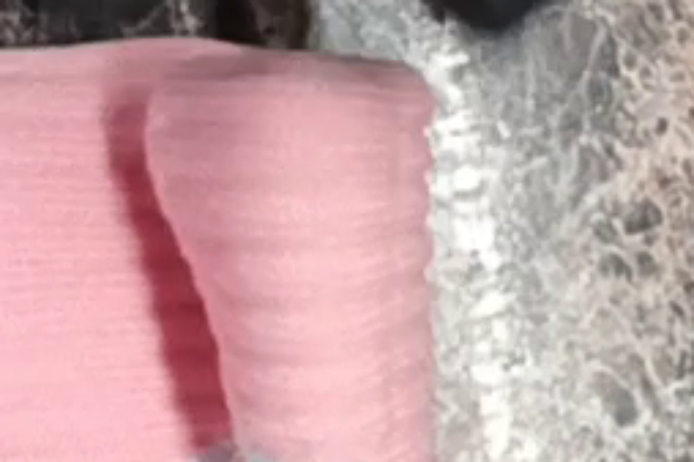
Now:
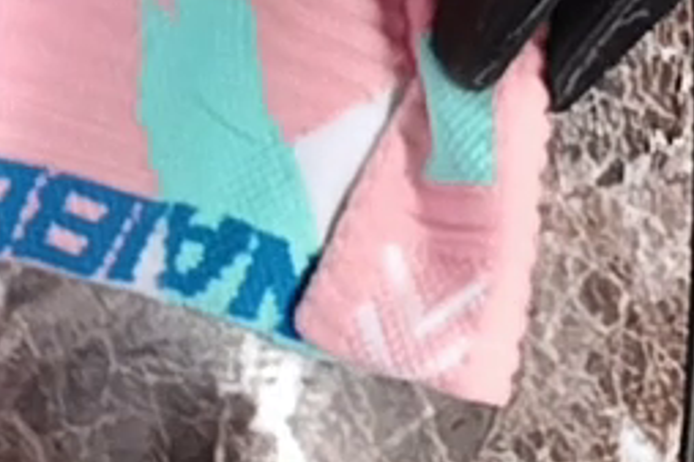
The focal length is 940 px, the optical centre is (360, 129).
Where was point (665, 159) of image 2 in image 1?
out of view
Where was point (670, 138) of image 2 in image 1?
out of view
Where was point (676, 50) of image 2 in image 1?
out of view
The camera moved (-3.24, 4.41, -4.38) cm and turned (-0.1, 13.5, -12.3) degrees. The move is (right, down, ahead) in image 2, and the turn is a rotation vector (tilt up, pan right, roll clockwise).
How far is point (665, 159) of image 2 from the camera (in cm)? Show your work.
Same point in image 1: out of view, so can't triangulate
Depth by eye ~ 17.0 cm
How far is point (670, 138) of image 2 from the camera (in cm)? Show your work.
Same point in image 1: out of view, so can't triangulate
Depth by eye ~ 17.1 cm
